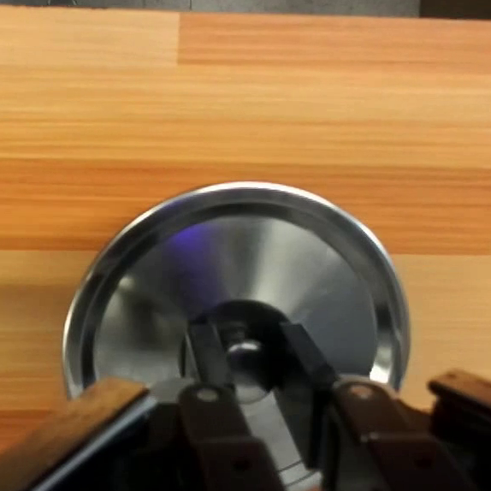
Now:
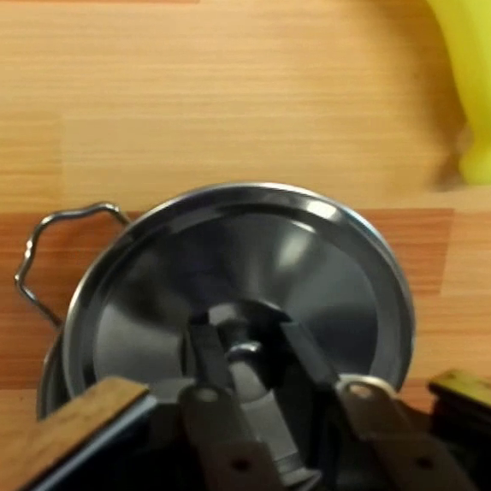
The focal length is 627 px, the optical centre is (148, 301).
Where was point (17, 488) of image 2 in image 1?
on the gripper
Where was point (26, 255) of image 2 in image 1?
hidden
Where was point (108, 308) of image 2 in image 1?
moved
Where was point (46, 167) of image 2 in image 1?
hidden
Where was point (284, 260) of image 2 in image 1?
moved
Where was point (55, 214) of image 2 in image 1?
hidden
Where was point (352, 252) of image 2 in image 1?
moved
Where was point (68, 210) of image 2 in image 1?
hidden
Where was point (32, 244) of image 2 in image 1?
hidden
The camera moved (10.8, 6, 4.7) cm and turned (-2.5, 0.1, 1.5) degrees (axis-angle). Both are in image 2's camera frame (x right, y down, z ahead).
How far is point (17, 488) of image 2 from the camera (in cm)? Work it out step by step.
In image 1: it moves with the camera, so can't triangulate
Depth: about 9.6 cm
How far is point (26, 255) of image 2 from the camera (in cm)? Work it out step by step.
In image 1: hidden, so can't triangulate
Depth: about 19.8 cm
